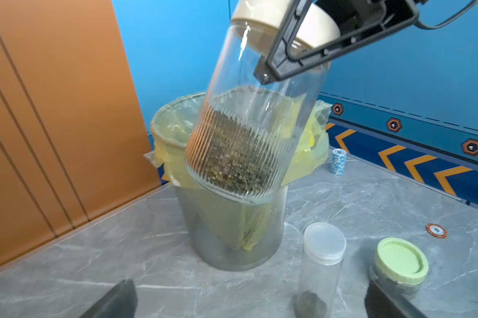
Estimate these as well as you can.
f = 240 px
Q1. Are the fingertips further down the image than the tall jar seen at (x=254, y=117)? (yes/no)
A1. yes

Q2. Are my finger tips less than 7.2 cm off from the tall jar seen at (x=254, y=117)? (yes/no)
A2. no

